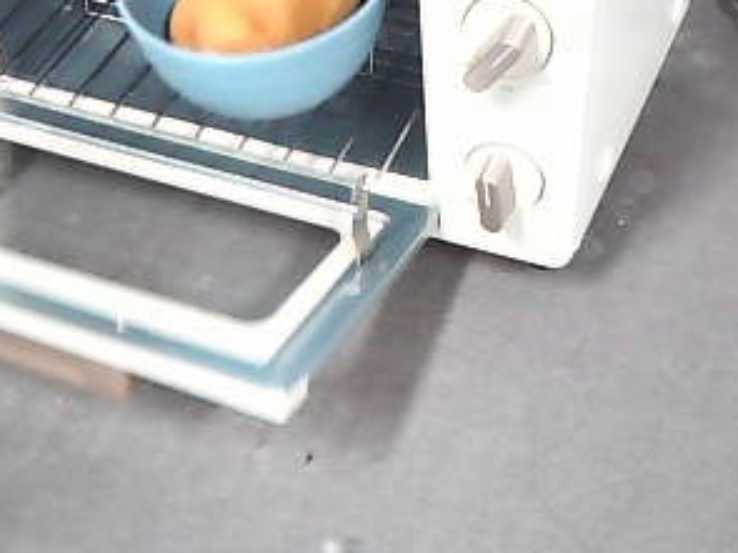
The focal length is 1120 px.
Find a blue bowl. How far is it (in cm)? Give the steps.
Location: (281, 83)
Opposite edges: (121, 12), (381, 12)
Size in the image = 381 − 121 = 260 px
Physical size ≈ 11.7 cm
Depth = focal length × physical size ÷ size in the image = 1120 × 11.7 ÷ 260 = 50.4 cm
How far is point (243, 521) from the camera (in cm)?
49.4
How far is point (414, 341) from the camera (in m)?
0.542
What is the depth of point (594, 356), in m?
0.526
